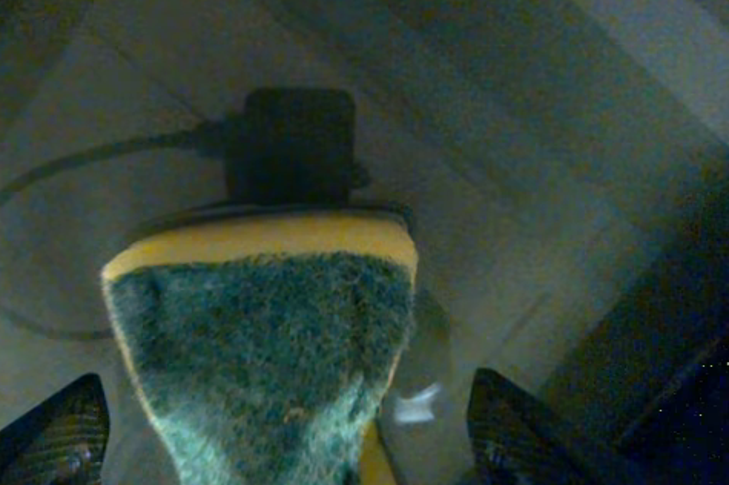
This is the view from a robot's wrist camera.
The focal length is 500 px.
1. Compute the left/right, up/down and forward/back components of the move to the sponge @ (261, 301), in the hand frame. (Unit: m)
The fingertips need to go 0.004 meters left, 0.028 meters up and 0.008 meters back.
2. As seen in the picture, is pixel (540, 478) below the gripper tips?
Yes.
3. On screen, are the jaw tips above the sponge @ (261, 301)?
No.
